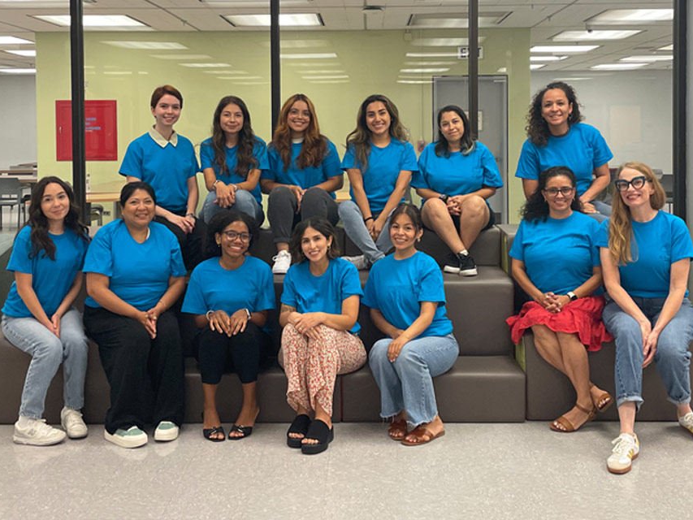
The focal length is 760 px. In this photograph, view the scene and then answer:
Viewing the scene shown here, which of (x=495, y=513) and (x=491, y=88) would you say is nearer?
(x=495, y=513)

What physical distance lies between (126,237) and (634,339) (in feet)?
7.96

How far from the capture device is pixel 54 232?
3765 mm

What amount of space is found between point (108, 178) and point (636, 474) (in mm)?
4428

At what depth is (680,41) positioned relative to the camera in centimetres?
470

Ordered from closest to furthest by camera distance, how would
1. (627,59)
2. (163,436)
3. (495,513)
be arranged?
1. (495,513)
2. (163,436)
3. (627,59)

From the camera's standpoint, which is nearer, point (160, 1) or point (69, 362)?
point (69, 362)

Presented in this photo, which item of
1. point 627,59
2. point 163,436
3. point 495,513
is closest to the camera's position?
point 495,513

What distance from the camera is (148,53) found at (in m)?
6.82

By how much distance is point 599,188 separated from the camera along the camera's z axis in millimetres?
4419

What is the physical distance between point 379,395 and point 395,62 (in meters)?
3.86

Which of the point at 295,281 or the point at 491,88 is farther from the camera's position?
the point at 491,88

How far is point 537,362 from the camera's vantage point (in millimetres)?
3704

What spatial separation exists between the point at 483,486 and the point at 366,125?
2.37 meters

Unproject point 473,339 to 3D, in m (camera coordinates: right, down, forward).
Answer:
(0.67, 0.42, 4.03)

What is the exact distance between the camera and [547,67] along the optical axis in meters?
6.84

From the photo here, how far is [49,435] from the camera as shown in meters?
3.45

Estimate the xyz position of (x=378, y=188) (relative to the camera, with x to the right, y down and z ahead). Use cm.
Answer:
(19, -43, 455)

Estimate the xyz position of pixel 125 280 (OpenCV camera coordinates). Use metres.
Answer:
(-1.07, 0.10, 3.69)

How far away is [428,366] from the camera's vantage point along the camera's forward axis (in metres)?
3.52

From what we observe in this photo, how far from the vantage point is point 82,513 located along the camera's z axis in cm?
269

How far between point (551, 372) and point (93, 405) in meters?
2.26

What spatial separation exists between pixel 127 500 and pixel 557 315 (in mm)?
2092
